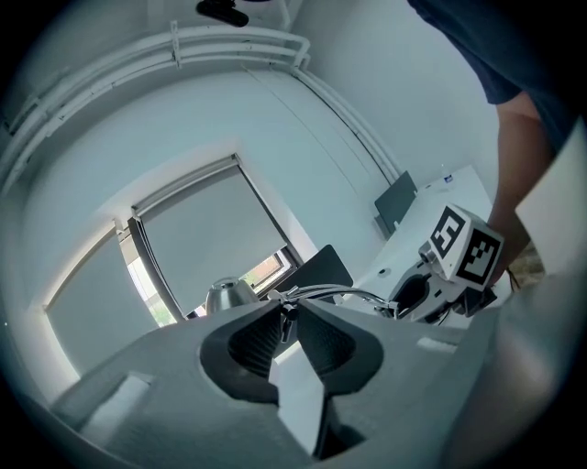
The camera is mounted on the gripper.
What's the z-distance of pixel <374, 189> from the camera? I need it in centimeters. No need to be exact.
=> Estimated at 99 centimeters.
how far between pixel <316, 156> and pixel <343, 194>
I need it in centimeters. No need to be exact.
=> roughly 31 centimeters
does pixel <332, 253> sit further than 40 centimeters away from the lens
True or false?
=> true
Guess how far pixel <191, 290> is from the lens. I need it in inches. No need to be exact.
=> I'd estimate 24 inches.
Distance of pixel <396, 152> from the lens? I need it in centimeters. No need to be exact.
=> Estimated at 107 centimeters.
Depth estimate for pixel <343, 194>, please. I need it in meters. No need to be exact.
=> Estimated at 0.84 meters.
